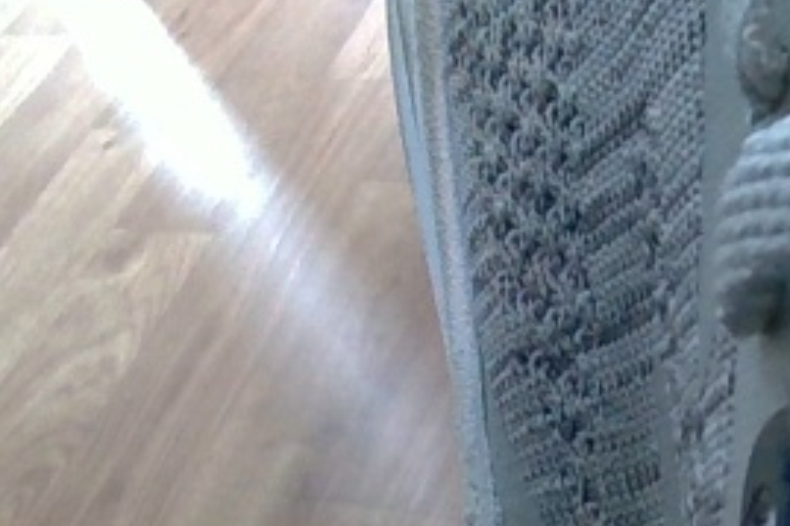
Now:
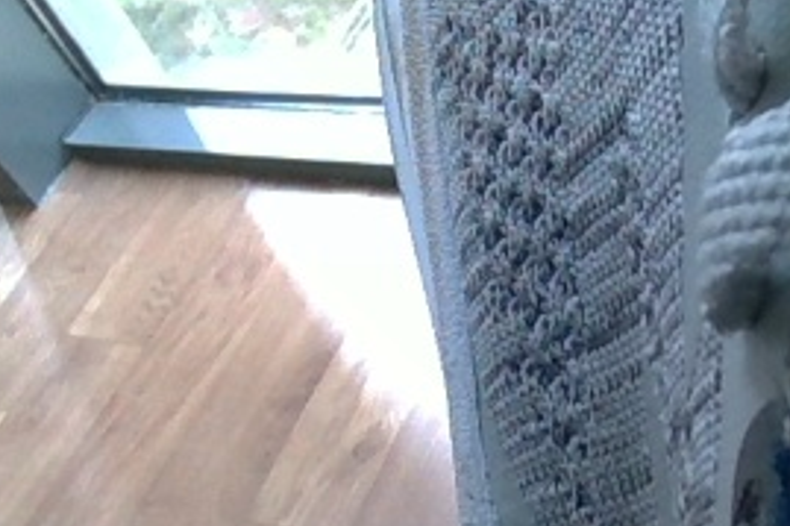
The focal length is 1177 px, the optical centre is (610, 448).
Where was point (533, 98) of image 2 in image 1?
moved
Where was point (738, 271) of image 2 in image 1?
moved
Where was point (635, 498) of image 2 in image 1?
moved
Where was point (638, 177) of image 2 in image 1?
moved
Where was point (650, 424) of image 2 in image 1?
moved
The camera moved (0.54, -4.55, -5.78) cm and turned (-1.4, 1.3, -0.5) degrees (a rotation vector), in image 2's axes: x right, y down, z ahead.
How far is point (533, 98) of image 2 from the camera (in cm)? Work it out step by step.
In image 1: it moved, so can't triangulate
Depth by eye: about 10.7 cm
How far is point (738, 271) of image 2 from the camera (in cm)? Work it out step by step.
In image 1: it moved, so can't triangulate
Depth by eye: about 6.5 cm
